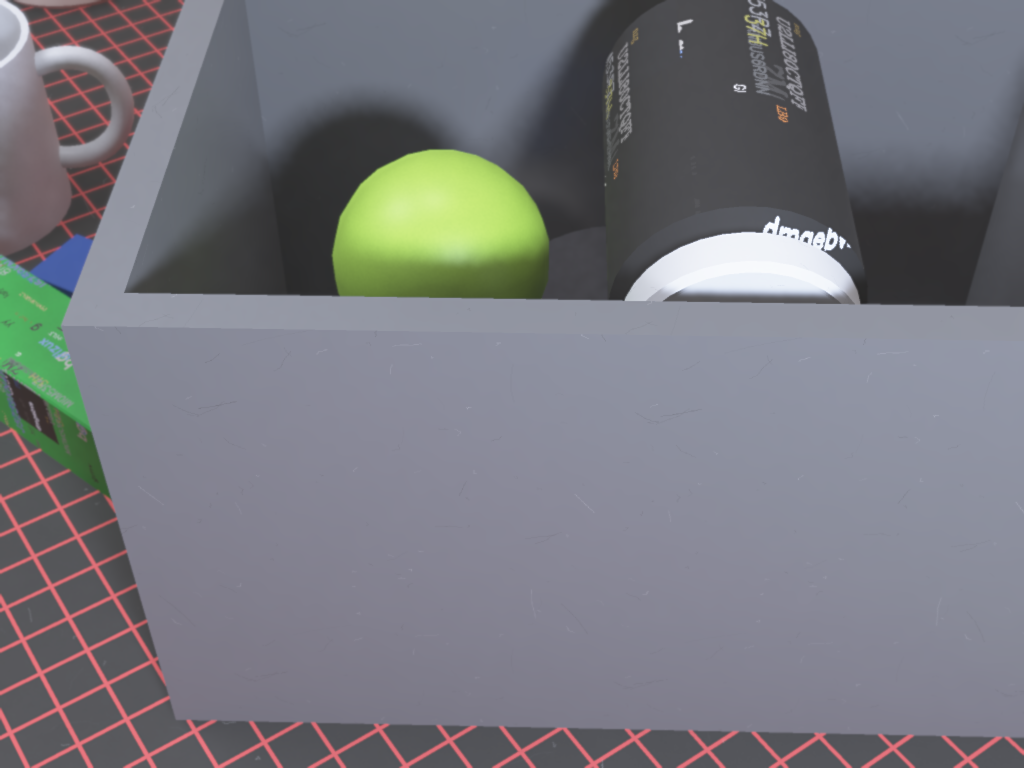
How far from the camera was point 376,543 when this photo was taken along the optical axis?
399 millimetres

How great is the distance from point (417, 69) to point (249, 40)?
0.195 feet

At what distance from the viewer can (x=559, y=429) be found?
366mm

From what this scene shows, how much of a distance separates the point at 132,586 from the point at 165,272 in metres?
0.154

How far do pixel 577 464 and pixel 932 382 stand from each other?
92 mm

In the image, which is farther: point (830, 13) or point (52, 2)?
point (52, 2)

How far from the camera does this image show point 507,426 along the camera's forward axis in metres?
0.366

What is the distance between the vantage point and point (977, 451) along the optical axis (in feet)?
1.206

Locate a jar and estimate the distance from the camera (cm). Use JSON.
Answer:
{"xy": [724, 161], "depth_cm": 38.2}

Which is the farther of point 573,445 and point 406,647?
point 406,647

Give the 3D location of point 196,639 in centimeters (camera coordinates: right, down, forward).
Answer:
(-9.5, 7.7, 43.2)

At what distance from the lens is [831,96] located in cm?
51.2

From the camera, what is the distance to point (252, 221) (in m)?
0.511

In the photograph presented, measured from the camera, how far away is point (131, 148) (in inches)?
15.72

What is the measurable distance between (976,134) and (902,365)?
0.684 feet

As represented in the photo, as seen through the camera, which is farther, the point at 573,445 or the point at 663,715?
the point at 663,715

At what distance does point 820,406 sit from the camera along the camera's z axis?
35.8 centimetres

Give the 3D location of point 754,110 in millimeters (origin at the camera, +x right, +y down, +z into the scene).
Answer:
(67, -76, 397)
